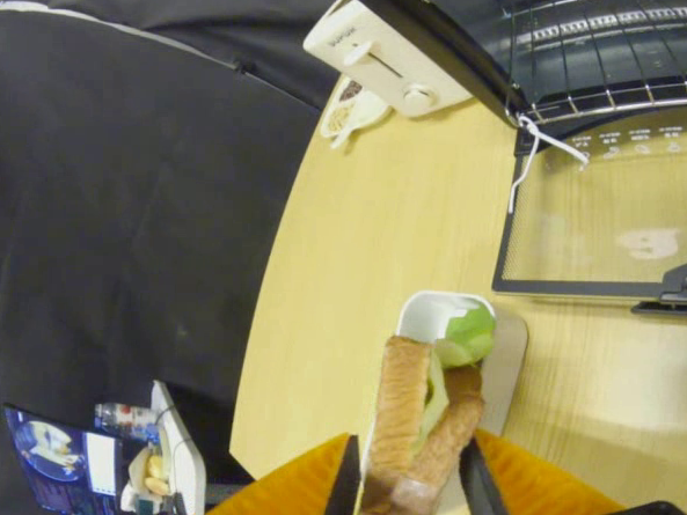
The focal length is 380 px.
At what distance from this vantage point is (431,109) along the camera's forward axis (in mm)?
364

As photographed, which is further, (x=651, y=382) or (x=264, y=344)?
(x=264, y=344)

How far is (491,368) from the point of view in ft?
0.643

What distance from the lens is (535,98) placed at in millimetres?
234

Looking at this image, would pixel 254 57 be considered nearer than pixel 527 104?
No

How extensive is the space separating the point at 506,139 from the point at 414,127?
0.143m

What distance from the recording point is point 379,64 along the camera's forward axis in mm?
311

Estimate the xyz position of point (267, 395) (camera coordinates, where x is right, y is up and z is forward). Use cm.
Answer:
(-9.9, -18.8, 43.0)

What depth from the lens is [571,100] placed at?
0.215 meters

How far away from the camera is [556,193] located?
9.32 inches

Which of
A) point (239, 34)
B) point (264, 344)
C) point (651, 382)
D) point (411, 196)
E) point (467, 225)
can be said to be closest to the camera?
point (651, 382)

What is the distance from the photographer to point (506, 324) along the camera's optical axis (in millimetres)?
207

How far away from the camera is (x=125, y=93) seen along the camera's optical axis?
72.2cm

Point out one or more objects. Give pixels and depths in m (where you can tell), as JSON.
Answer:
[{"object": "white plate", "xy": [419, 310], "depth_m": 0.243}, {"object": "toaster oven", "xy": [644, 17]}, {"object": "white string", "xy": [556, 142]}, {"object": "beige mat", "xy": [513, 359], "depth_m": 0.206}]

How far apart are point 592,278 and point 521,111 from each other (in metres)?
0.148

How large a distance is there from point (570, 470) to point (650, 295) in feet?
0.398

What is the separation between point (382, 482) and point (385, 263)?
0.265m

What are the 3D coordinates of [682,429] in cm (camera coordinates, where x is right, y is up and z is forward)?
(16.7, -9.6, 11.2)
